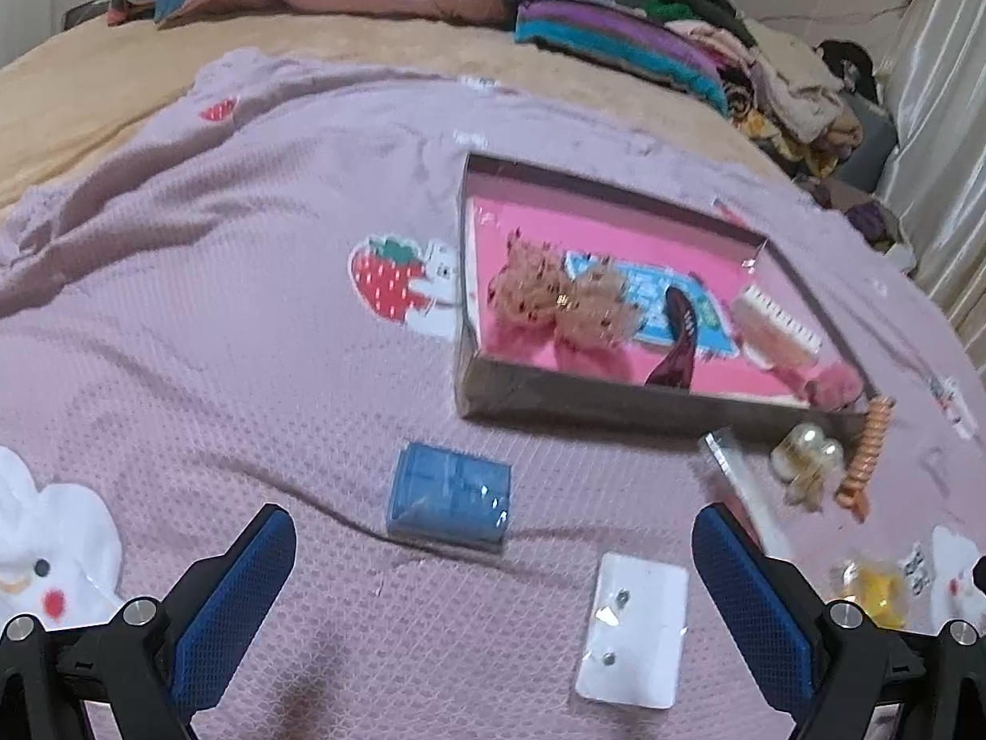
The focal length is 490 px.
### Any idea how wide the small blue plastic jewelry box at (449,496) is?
about 1.7 inches

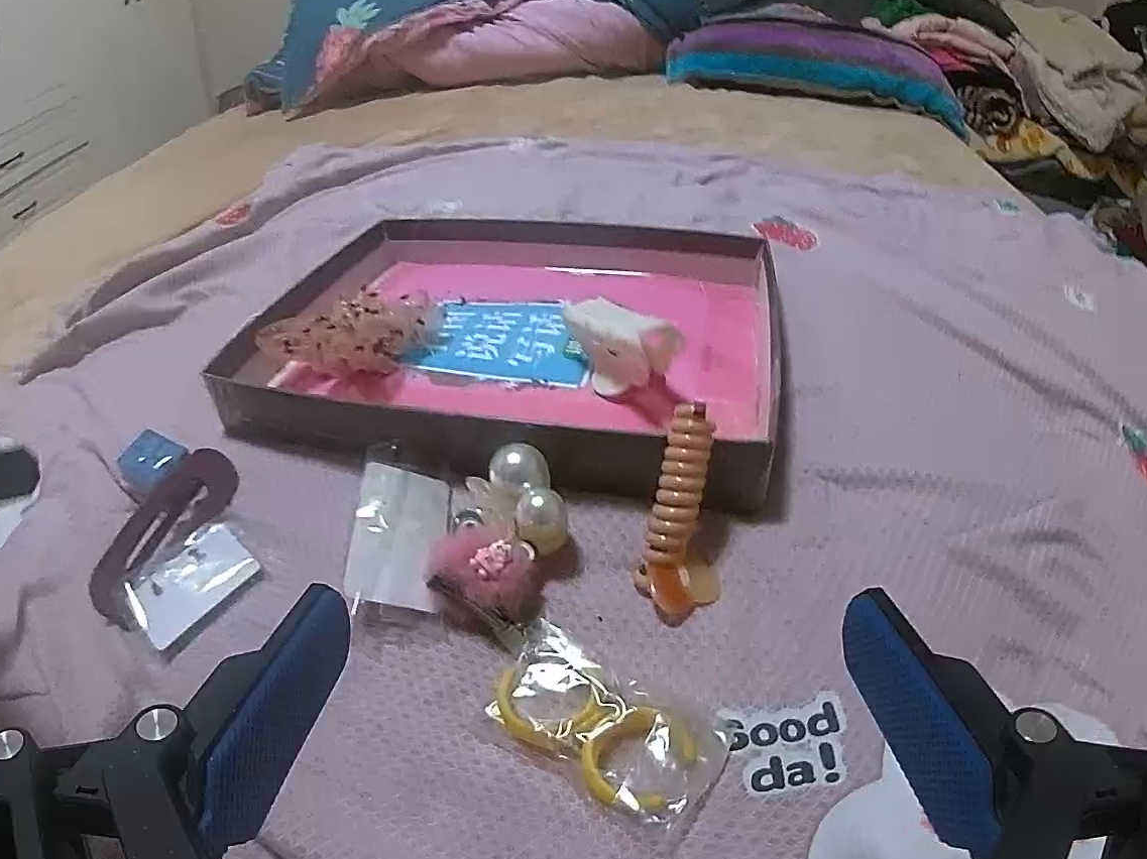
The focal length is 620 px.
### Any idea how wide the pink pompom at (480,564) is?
about 1.1 inches

